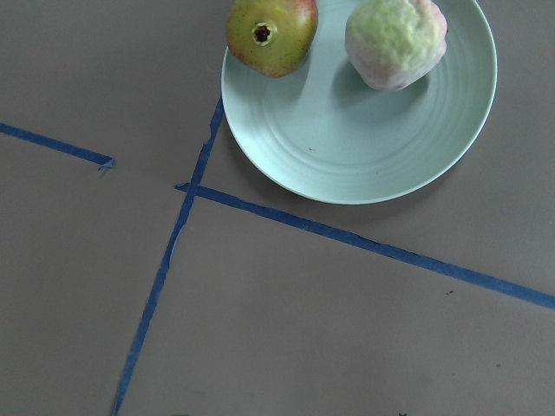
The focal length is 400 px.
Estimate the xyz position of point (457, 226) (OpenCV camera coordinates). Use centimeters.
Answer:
(14.9, 1.7, 33.3)

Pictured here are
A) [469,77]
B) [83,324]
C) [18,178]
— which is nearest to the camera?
[469,77]

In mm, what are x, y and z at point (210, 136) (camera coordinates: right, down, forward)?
(-66, -67, 385)

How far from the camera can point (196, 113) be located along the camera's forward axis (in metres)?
0.391

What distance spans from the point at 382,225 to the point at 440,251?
0.051 metres

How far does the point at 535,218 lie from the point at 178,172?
31.4 centimetres

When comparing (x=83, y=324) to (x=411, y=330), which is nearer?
(x=411, y=330)

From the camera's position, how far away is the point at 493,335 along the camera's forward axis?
1.047ft

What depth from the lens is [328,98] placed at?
359mm

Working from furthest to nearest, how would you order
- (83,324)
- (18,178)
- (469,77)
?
(18,178) → (83,324) → (469,77)

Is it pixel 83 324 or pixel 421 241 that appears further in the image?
pixel 83 324

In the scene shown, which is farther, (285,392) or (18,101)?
(18,101)

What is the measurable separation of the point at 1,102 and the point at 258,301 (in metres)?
0.356

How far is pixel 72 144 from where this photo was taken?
0.412m

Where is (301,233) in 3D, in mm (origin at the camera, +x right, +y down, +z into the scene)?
(20, 24, 357)

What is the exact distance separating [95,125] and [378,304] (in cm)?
32.6

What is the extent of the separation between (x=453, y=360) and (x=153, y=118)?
0.348 m

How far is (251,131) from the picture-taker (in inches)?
13.97

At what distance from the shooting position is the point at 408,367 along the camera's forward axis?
0.328 m

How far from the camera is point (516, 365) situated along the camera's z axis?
1.029ft

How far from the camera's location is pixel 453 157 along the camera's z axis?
1.031 ft

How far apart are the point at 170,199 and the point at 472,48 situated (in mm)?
294

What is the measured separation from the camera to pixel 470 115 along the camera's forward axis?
31.8cm
